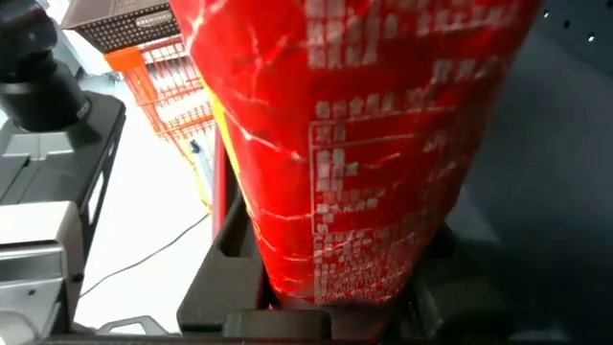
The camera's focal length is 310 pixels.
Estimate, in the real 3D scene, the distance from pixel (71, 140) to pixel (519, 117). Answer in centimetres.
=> I'd say 50.4 cm.
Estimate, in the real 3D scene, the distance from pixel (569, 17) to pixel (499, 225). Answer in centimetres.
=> I'd say 17.9 cm.
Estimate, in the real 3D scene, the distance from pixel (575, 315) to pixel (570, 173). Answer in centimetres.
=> I'd say 9.0 cm.
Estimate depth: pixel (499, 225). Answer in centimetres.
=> Maybe 17.7 cm.
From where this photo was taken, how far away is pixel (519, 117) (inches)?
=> About 9.1 in.
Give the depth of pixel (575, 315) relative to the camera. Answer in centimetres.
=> Looks like 14.5 cm.
